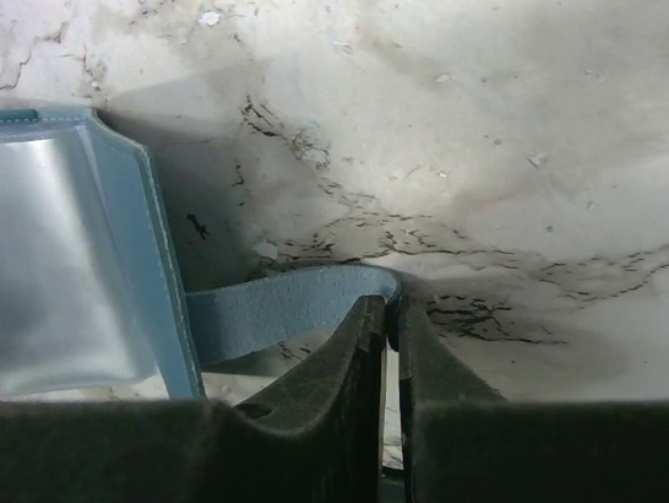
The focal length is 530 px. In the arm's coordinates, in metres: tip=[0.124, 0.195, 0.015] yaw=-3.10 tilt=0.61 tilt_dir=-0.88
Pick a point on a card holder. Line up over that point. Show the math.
Card holder: pixel (48, 250)
Spot straight below the gripper: (401, 301)
Gap right in the picture ≈ -0.117 m
Gap up in the picture ≈ 0.007 m
Picture right, in the arm's axes = (cos(yaw), sin(yaw)) = (cos(-3.10), sin(-3.10)) = (-0.999, -0.042)
Picture up, in the arm's axes = (-sin(yaw), cos(yaw)) = (0.042, -0.999)
Move = gap right · picture right + gap up · picture up = -0.117 · (-0.999, -0.042) + 0.007 · (0.042, -0.999) = (0.117, -0.002) m
New position = tip + move = (0.124, 0.195) + (0.117, -0.002) = (0.241, 0.193) m
Length of the move = √(0.117² + (-0.002)²) = 0.117 m
Lined up before the move (within 0.02 m)? 0.117 ≥ 0.02, so no
